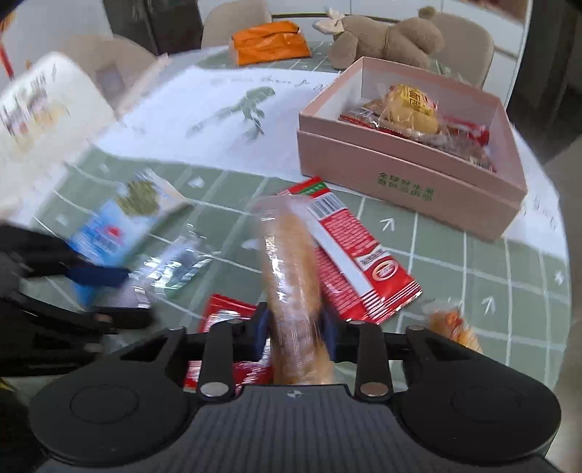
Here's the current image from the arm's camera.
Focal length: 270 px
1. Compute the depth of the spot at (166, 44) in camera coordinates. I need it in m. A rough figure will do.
1.24 meters
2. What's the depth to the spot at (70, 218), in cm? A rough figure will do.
27 centimeters
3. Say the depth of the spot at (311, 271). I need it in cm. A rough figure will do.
14 centimeters
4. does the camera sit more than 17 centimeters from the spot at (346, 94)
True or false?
True
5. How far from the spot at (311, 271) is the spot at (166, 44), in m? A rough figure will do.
1.90 meters
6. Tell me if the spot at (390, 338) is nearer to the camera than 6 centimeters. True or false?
False
